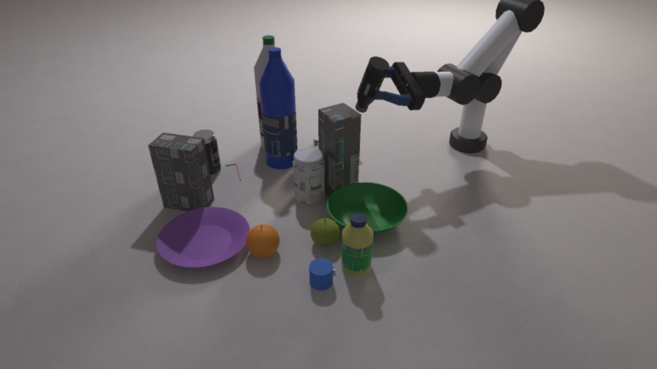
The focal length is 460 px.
- What's the 3D distance the jar near (309, 176) to the bottle near (278, 112)? Give it in cm. Reply in plain English.
- Straight-line distance, the jar near (309, 176) to the bottle near (278, 112): 19.8 cm.
- Along the viewing direction, how far away is the cylinder near (320, 274)? Give it in cm. Use a full sentence.
- The depth of the cylinder near (320, 274) is 86.8 cm.
- I'm trying to figure out if the bottle near (278, 112) or point (615, 260) is closer to the camera. Which? Use a full sentence.
- Of the bottle near (278, 112) and point (615, 260), the lower depth value goes to point (615, 260).
- Point (144, 78) and the bowl near (369, 203): which of them is farther from the lens? Use a full sentence.
- Of point (144, 78) and the bowl near (369, 203), the one with the larger depth is point (144, 78).
